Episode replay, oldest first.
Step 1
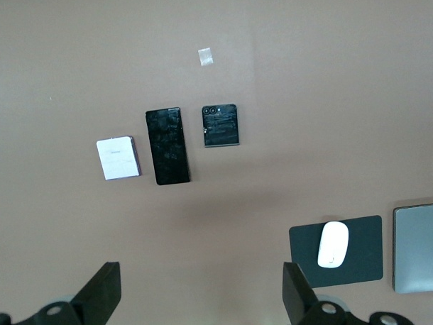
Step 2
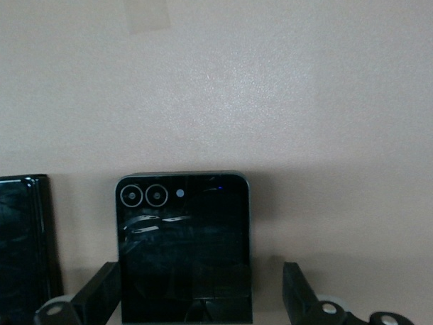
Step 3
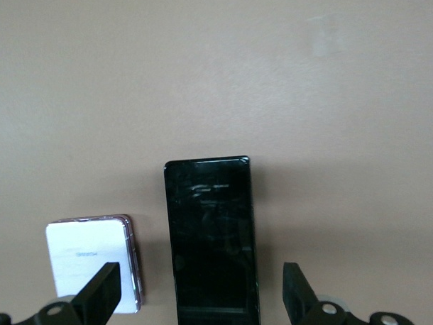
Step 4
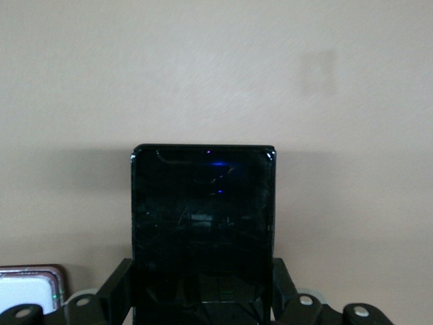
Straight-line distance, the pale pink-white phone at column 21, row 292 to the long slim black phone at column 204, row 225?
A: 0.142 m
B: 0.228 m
A: 0.142 m
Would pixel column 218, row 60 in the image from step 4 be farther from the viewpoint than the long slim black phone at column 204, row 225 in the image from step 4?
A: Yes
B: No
A: Yes
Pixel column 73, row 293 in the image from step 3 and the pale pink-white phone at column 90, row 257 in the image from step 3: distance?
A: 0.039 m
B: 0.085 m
A: 0.039 m
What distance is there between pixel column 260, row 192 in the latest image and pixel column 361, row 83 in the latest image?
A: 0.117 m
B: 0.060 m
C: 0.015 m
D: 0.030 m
A: 0.117 m
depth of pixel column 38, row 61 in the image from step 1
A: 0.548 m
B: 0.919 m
A: 0.548 m
